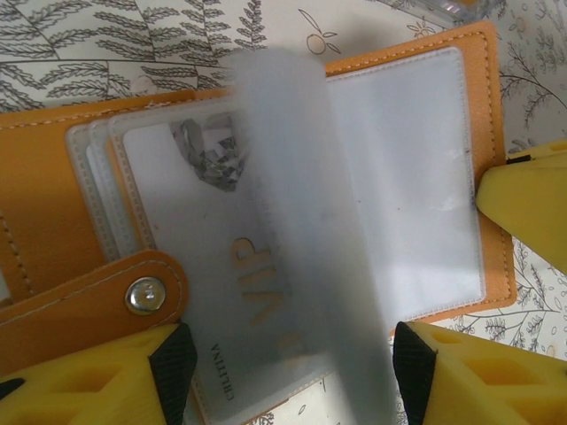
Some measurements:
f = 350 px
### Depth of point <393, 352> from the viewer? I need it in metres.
Its depth is about 0.095 m.

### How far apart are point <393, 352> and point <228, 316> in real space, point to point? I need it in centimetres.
Looks like 4.7 cm.

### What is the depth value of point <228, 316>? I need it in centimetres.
The camera is 9.7 cm from point <228, 316>.

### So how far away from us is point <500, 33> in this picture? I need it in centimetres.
I'd say 19.7 cm.

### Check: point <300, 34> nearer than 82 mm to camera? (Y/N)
N

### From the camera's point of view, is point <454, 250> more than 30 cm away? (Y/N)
N

